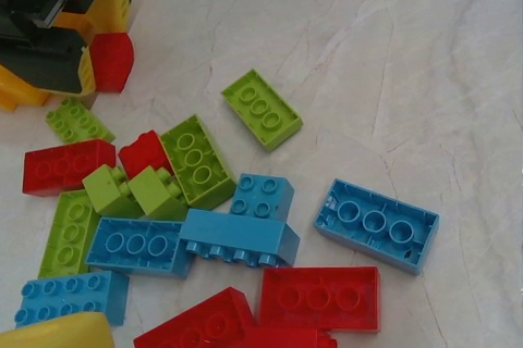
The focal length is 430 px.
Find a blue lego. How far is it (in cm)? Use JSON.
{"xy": [128, 246], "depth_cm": 26.7}
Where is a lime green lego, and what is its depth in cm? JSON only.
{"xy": [270, 119], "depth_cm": 30.3}
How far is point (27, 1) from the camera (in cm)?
26.6
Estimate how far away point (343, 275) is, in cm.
23.1
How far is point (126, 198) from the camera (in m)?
0.281
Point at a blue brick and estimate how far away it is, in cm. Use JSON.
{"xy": [389, 230], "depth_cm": 23.5}
